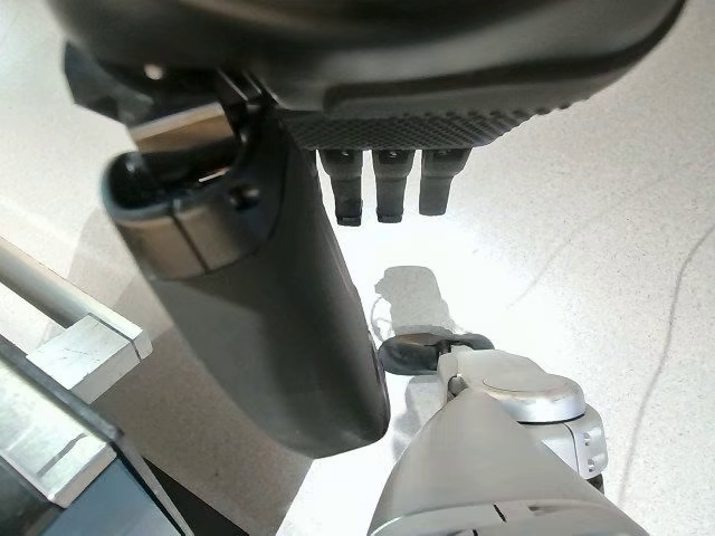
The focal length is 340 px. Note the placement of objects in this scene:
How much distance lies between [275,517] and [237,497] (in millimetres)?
79

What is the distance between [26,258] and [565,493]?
36.3 centimetres

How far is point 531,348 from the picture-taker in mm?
595

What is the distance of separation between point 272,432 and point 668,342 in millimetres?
691

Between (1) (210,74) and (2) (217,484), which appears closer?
(1) (210,74)

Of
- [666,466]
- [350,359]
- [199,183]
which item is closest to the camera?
[199,183]

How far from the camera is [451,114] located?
0.07 meters

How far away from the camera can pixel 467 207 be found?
643 mm

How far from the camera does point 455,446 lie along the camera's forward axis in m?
0.18

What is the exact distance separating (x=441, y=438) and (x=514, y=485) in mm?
39

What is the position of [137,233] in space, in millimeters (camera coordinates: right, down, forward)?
(-65, -14, 103)

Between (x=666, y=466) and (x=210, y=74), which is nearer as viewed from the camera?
(x=210, y=74)

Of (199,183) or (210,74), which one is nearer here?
(210,74)

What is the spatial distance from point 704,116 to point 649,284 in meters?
0.32

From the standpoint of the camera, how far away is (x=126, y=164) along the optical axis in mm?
97

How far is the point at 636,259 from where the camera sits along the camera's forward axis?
0.58 m

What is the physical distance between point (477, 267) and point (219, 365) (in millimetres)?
560

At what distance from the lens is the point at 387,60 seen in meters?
0.07

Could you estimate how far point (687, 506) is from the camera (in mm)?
537

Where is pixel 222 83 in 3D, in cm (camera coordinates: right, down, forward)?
(-2.5, -3.8, 6.6)

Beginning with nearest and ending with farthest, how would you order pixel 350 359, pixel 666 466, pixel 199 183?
pixel 199 183, pixel 350 359, pixel 666 466

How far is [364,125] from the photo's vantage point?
0.08 metres

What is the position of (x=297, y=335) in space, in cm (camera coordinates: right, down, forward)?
(-2.3, 2.3, 13.9)
